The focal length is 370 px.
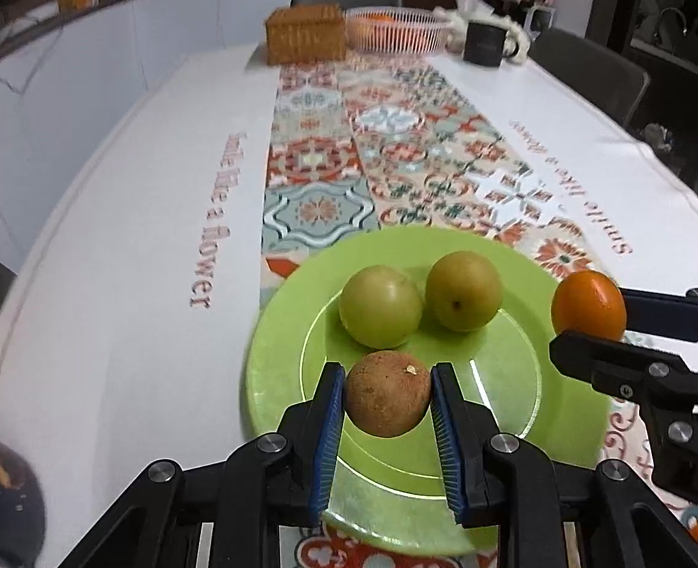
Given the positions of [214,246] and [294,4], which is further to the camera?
[294,4]

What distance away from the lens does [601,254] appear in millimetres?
281

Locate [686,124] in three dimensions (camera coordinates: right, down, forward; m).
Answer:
(2.044, -0.991, 1.420)

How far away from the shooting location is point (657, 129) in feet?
4.785

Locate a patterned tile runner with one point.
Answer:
(331, 169)

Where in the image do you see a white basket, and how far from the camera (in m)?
(399, 28), 0.625 m

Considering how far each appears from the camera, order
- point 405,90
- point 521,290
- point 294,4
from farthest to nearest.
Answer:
point 294,4, point 405,90, point 521,290

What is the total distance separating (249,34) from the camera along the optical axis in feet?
4.544

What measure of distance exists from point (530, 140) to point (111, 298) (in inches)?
19.60

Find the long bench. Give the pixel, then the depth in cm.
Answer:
(106, 243), 30.8 cm

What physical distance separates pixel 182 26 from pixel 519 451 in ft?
6.197

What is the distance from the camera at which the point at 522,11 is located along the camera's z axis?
137.5cm

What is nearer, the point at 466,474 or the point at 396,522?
the point at 466,474

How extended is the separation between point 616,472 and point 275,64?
0.765 m

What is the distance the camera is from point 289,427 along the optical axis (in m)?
0.089

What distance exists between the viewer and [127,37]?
3.745ft

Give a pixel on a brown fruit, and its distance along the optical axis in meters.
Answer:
(388, 392), 0.098 meters

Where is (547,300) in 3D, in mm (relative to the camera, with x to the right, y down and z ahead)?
(134, 12, 228)

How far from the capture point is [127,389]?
211 millimetres

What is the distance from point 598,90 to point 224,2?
1535mm

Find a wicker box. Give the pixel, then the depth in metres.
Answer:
(306, 33), 0.585 metres

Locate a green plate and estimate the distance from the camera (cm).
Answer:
[282, 352], 21.1 cm

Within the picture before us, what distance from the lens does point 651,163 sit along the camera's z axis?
1.334 feet
